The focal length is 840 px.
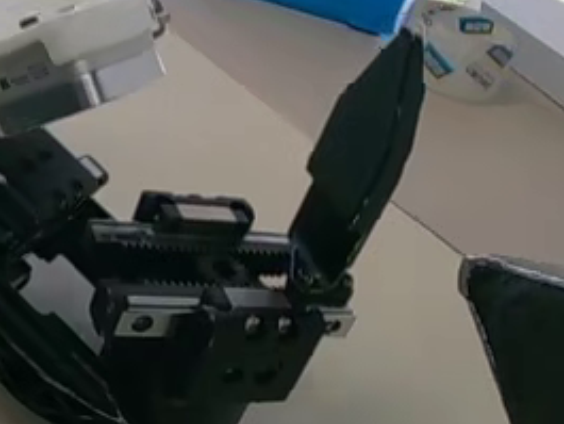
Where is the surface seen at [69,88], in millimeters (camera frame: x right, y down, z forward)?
(-53, -31, 203)

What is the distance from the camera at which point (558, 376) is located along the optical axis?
0.090 m

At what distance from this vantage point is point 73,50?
7.85 inches

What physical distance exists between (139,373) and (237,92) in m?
0.279

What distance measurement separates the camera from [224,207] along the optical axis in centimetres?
24.4

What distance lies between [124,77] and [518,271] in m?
0.136

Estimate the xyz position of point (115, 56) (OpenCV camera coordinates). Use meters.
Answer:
(-0.042, -0.039, 0.205)

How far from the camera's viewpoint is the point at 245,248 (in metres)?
0.245

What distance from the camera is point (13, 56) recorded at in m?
0.197

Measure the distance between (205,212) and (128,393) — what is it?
0.181ft

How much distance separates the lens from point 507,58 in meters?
0.614

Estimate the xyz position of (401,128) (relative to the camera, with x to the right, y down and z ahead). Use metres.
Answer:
(0.026, -0.019, 0.195)

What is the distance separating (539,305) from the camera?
9.3cm

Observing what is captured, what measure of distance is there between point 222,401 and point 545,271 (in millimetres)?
149

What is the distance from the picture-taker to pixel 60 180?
22.7 cm

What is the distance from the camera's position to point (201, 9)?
596 millimetres
